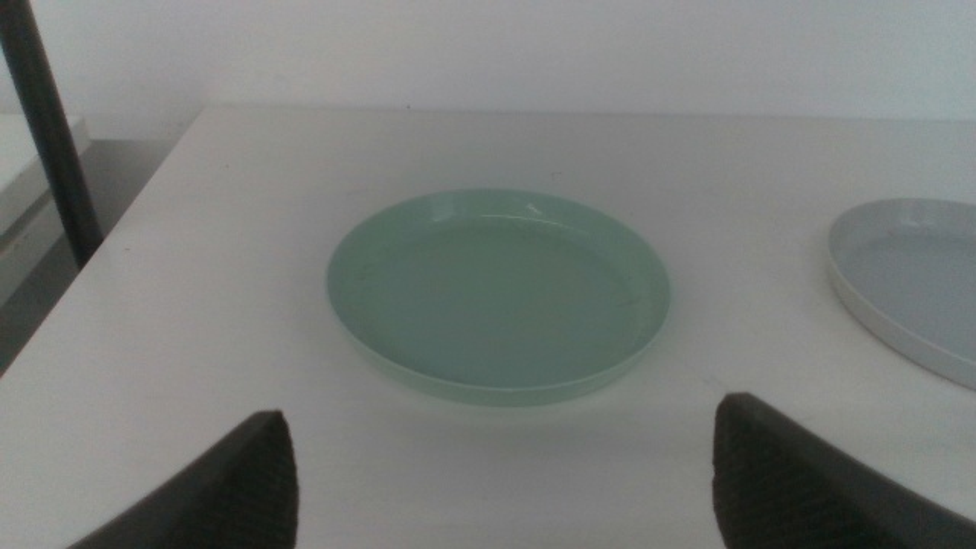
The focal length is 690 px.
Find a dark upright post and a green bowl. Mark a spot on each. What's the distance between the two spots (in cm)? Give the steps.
Dark upright post: pixel (46, 128), depth ~ 36.3 cm
Green bowl: pixel (499, 290), depth ~ 38.2 cm
Offset in the image plane ~ 25.2 cm
Depth offset = 38.2 - 36.3 = 1.9 cm
Total distance = sqrt(offset in the image plane**2 + depth offset**2) = sqrt(25.2**2 + 1.9**2) = 25.3 cm
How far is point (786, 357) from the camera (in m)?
0.35
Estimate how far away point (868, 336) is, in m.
0.36
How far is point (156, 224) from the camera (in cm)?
43.5
